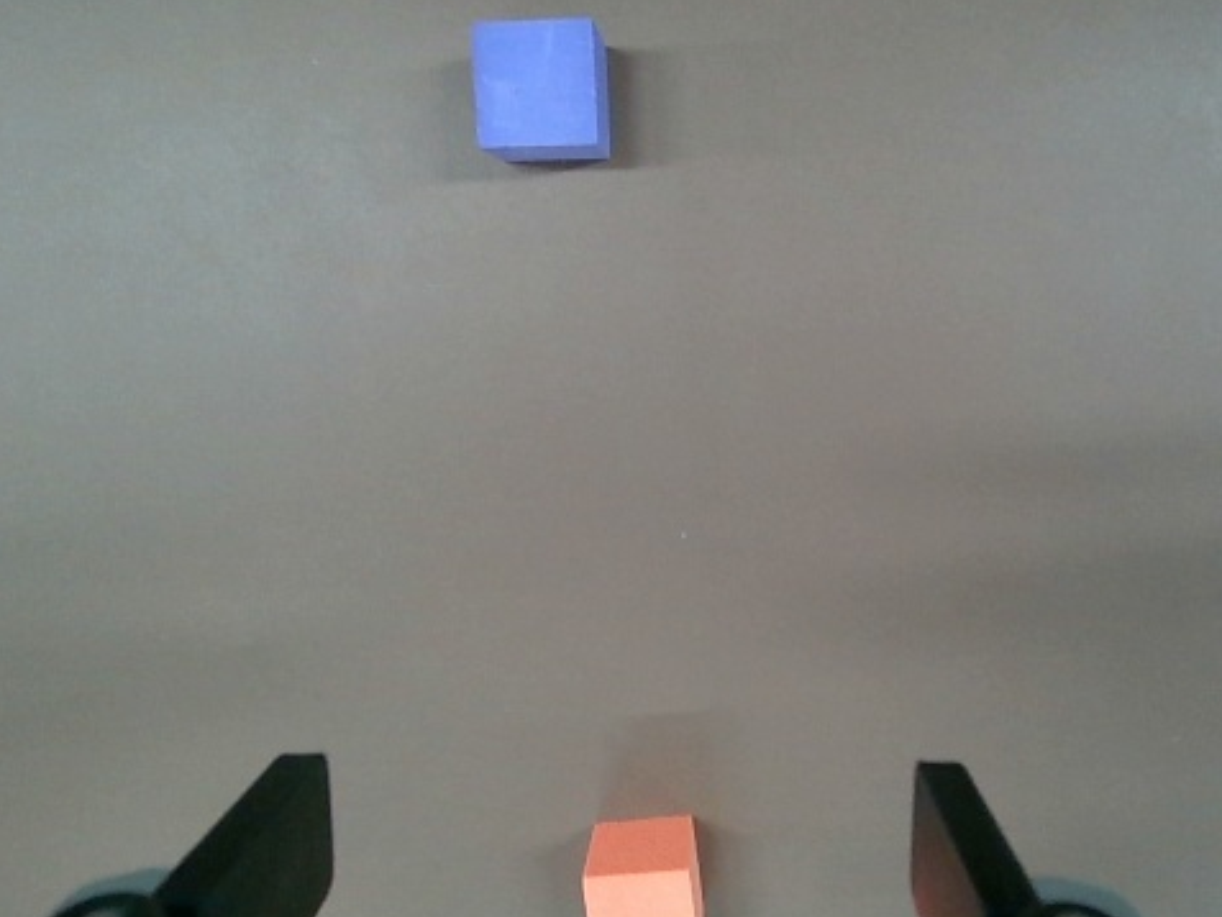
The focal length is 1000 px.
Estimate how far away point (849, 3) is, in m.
0.533
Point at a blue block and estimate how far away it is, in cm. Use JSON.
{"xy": [539, 67], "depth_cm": 48.2}
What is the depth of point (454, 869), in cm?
61.2
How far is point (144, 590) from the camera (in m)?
0.587
